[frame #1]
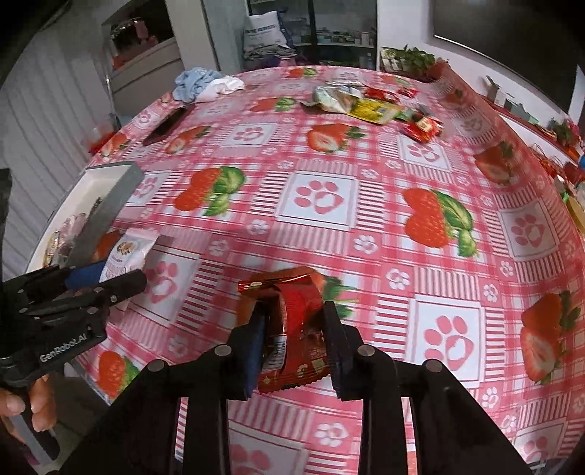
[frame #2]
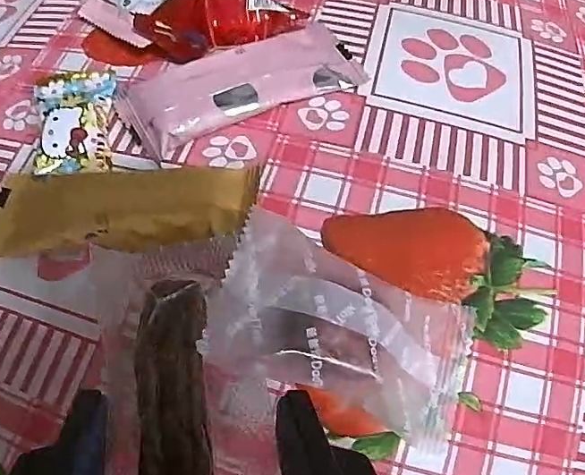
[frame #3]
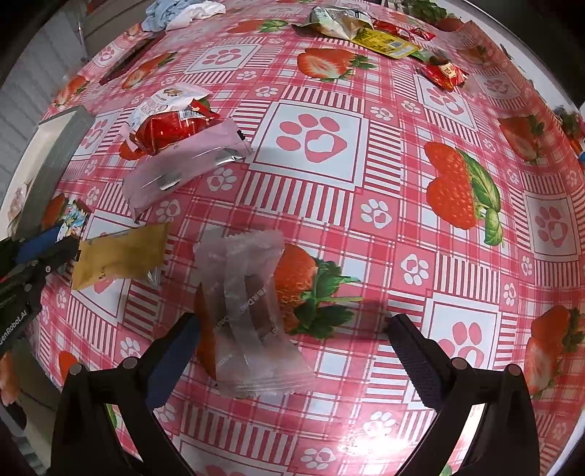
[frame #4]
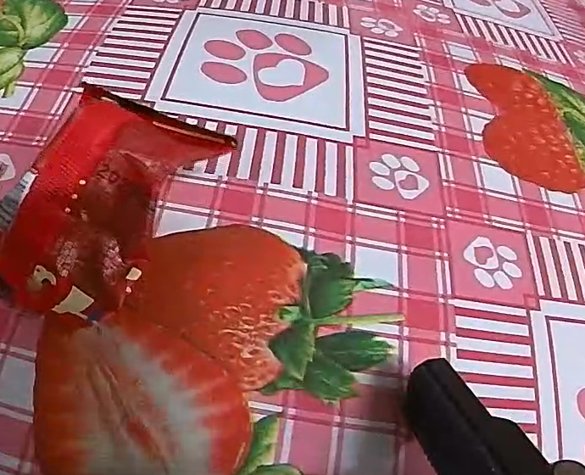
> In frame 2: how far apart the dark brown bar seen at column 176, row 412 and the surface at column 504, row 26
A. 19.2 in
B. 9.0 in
B. 9.0 in
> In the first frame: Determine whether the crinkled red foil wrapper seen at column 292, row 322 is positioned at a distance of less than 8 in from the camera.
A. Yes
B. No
A. Yes
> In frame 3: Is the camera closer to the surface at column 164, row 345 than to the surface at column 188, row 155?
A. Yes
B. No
A. Yes
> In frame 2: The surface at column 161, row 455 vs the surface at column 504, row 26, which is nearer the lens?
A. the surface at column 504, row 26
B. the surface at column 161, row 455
B. the surface at column 161, row 455
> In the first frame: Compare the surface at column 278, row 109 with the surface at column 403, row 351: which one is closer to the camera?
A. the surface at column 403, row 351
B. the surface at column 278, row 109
A. the surface at column 403, row 351
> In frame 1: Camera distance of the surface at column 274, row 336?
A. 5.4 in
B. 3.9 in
B. 3.9 in
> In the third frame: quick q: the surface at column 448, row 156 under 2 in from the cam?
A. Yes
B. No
B. No
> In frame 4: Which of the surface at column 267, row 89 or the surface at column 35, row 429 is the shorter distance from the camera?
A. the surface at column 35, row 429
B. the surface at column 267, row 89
A. the surface at column 35, row 429
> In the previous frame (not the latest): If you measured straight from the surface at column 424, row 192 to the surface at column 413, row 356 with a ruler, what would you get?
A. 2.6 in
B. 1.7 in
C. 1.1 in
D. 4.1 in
D. 4.1 in
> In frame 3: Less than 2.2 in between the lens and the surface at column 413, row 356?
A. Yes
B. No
B. No
